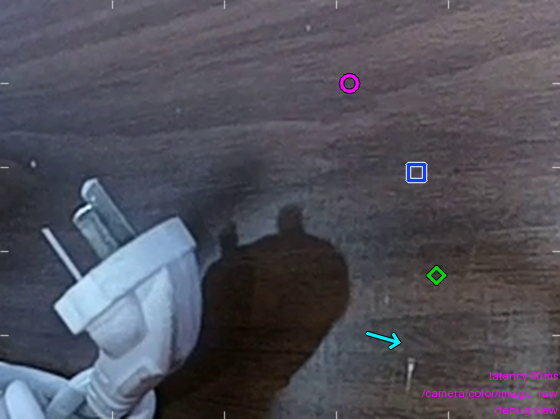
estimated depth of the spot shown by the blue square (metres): 0.150
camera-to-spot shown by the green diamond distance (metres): 0.143
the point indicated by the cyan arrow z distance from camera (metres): 0.144
